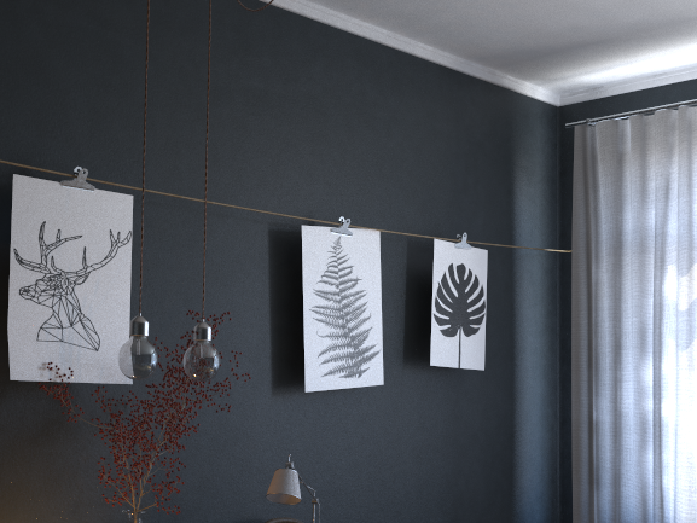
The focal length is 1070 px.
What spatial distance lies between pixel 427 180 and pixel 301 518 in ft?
5.51

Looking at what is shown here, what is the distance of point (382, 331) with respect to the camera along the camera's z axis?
468 cm

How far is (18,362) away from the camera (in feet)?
10.7

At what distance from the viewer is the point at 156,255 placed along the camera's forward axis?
3821 millimetres

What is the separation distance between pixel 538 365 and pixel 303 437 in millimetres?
1718

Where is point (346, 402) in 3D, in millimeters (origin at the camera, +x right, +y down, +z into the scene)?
(-11, 594, 4481)

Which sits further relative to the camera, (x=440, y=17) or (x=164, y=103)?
(x=440, y=17)

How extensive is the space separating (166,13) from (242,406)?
1488 millimetres

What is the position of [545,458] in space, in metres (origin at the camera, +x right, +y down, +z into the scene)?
(1.01, 1.02, 5.54)

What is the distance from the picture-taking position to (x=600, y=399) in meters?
5.34

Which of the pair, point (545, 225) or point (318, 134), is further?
point (545, 225)

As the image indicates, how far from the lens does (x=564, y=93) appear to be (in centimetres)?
579

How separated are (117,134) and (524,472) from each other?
2.81 meters

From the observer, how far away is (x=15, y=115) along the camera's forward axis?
3.45 metres

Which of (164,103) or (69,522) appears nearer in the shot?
(69,522)

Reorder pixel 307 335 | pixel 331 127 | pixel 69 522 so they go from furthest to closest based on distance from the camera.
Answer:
pixel 331 127
pixel 307 335
pixel 69 522

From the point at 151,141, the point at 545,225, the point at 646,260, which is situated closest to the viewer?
the point at 151,141

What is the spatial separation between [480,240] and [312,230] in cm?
125

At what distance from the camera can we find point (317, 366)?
13.9ft

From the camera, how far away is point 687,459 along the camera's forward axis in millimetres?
4958

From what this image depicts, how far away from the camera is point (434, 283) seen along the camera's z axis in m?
4.80

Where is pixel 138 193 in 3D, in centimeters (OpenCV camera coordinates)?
(-75, -24, 378)

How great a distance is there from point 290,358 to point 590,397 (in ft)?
5.93
